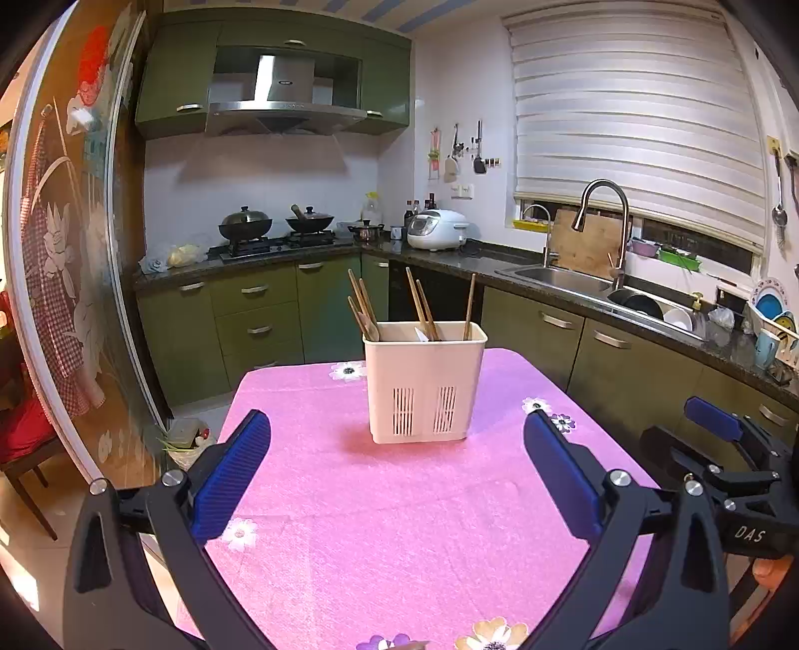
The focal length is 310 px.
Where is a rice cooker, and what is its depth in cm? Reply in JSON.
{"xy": [434, 229], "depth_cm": 146.1}
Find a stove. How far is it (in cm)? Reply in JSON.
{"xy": [264, 247], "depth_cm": 155.9}
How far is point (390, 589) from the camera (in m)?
0.208
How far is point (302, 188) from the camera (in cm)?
191.4
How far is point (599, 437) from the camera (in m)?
0.384
